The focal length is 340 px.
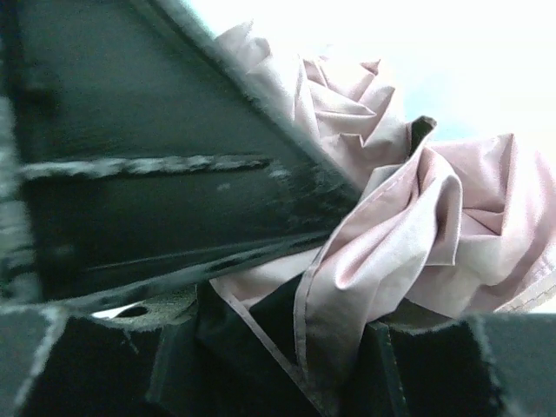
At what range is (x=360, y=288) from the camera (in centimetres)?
8.6

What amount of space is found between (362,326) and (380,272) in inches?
0.57

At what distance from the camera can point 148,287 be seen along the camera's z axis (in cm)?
7.5

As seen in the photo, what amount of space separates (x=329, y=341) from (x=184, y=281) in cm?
4.2

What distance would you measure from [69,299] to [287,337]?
0.06m

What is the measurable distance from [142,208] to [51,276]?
21 mm

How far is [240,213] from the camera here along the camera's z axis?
86 millimetres

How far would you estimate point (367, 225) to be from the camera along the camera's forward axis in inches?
3.85

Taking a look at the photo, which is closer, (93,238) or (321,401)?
(93,238)

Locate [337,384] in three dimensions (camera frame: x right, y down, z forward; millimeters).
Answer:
(17, 51, 98)

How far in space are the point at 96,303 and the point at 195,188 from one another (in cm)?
3.2

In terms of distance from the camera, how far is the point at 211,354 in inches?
3.64

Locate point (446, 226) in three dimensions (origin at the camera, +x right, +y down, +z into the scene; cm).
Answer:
(5.1, 0.5, 10.2)

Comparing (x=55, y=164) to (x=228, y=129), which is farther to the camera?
(x=228, y=129)

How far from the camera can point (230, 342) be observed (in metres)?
0.09

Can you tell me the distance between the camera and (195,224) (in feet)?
0.26

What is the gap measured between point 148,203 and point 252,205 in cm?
2.6

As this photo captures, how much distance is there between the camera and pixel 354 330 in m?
0.09

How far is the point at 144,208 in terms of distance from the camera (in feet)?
0.24

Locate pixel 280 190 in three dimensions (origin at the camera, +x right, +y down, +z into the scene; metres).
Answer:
(0.000, -0.006, 0.095)
